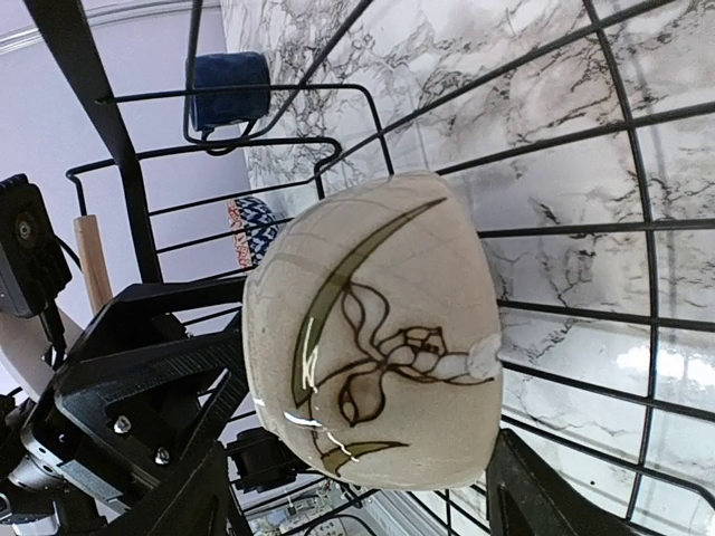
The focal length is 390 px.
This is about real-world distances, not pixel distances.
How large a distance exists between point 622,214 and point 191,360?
0.150 meters

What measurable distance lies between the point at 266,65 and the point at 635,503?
0.469m

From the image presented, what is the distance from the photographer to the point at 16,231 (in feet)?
0.360

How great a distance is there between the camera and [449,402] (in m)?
0.088

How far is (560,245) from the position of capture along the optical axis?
0.129 metres

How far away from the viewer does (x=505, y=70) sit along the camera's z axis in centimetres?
12.8

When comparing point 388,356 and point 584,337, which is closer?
point 388,356

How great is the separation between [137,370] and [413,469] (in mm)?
93

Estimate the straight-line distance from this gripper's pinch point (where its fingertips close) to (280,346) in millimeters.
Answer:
36

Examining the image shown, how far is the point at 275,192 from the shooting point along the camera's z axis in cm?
46.4

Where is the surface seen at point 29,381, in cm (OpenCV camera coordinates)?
(-13.6, 4.9, 12.0)

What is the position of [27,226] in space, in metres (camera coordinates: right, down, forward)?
(-0.130, -0.016, 0.117)

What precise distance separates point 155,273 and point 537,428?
24.4 centimetres

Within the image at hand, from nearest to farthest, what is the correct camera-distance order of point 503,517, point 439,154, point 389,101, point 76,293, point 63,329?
1. point 503,517
2. point 63,329
3. point 439,154
4. point 389,101
5. point 76,293

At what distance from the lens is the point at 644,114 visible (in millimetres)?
85

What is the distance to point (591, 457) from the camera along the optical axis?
0.126 m

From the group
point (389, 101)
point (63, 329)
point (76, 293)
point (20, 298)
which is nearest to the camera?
point (20, 298)

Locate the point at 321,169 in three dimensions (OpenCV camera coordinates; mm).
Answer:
(-23, -79, 311)

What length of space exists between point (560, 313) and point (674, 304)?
0.049 m

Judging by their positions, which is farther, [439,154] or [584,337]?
[439,154]

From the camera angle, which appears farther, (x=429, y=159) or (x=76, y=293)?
(x=76, y=293)

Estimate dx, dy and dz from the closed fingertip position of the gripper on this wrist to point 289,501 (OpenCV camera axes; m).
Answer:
(-0.126, 0.450, 0.613)

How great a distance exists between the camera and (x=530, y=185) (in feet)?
0.442

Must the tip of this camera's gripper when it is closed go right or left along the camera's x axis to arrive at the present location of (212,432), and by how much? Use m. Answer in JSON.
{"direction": "left", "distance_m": 0.052}

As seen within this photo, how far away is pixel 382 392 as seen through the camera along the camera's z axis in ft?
0.291

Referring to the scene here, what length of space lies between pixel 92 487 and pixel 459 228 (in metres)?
0.167

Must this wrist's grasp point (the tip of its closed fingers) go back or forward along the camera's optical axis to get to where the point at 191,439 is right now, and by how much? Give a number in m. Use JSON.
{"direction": "forward", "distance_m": 0.034}
